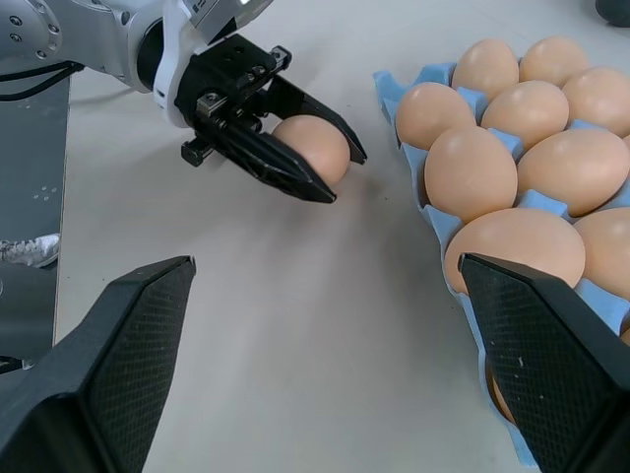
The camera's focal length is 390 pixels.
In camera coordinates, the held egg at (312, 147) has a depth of 208mm.
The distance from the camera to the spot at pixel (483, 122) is 217mm.
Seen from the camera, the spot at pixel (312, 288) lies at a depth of 196mm.
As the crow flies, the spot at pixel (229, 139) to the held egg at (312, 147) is 44mm.
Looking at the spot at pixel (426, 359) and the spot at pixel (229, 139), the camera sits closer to the spot at pixel (426, 359).
